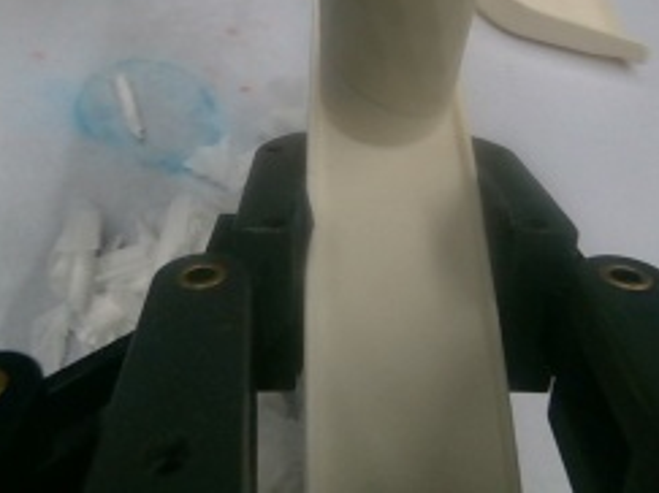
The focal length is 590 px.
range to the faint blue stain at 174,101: 20 cm
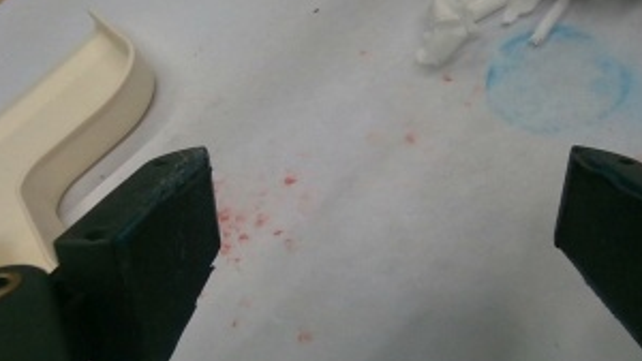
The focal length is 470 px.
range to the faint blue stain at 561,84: 16 cm
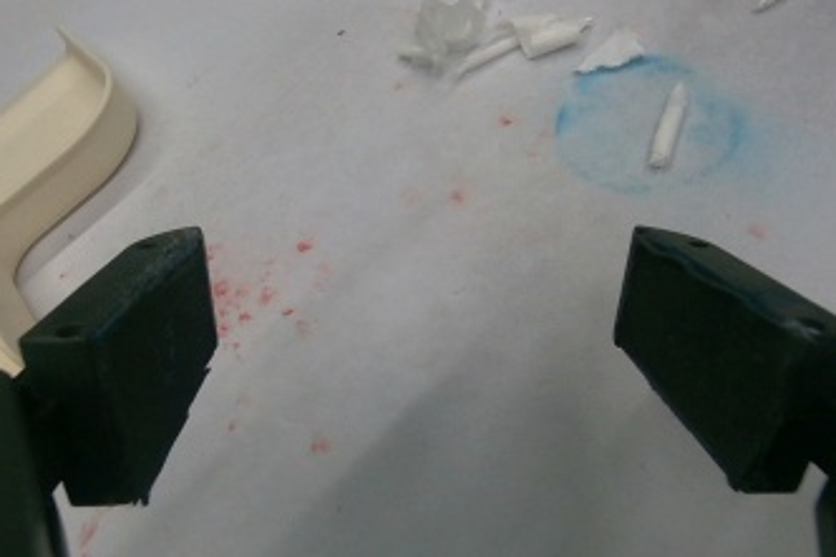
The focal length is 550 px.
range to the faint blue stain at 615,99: 15 cm
